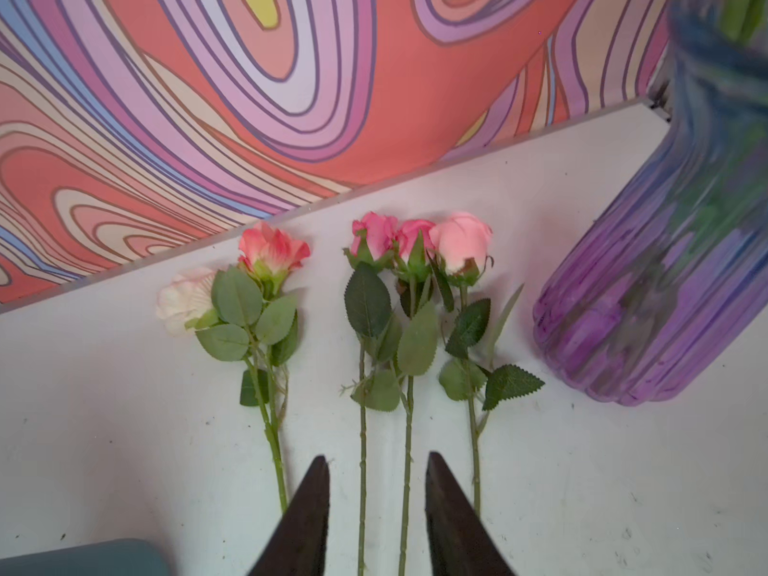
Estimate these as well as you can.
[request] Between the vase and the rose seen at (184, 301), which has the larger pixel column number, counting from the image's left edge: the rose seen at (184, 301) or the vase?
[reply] the vase
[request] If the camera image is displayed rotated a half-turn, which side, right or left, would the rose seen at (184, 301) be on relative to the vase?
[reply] right
